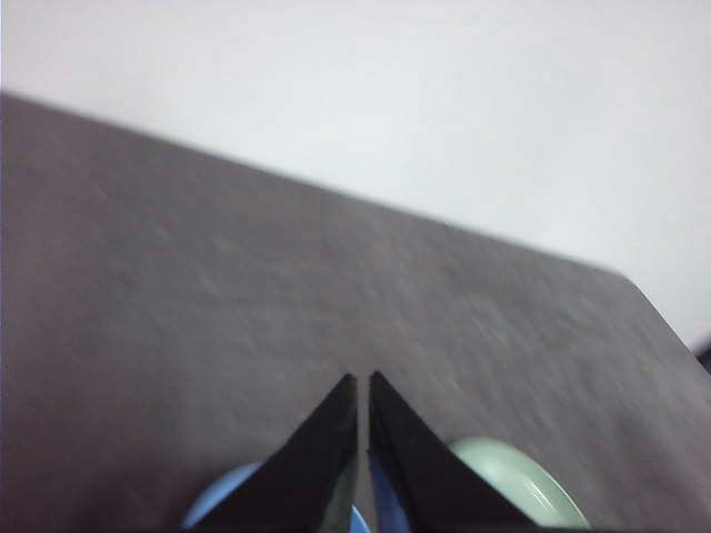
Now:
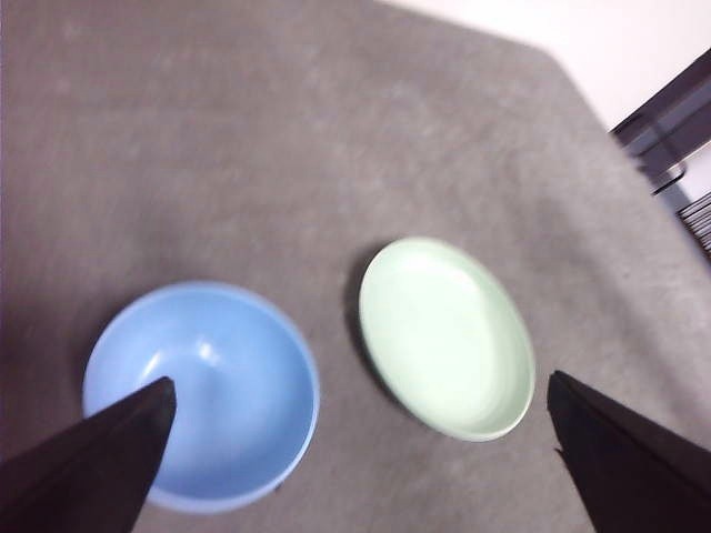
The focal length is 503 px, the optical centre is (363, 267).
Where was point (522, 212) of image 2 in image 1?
[601, 428]
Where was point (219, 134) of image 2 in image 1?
[319, 330]
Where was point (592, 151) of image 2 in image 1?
[675, 372]
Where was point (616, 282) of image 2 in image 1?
[710, 517]
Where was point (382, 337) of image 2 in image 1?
out of view
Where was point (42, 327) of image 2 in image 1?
[151, 487]
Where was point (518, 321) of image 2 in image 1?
out of view
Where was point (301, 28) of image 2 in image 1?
[395, 247]
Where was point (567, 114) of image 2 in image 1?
[645, 333]
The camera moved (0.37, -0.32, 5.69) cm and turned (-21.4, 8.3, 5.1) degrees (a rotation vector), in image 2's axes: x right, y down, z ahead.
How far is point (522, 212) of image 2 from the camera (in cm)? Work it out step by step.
In image 1: (601, 428)
Lens distortion: small
Corrected for the turn = (601, 428) rotated by (21.4, -8.3, -5.1) degrees = (513, 215)
Disparity in x = 513 − 522 = -9 px, too small to triangulate
Depth by eye ≈ 69.7 cm
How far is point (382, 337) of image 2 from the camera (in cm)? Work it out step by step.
In image 1: out of view, so can't triangulate
Depth by eye ≈ 45.0 cm
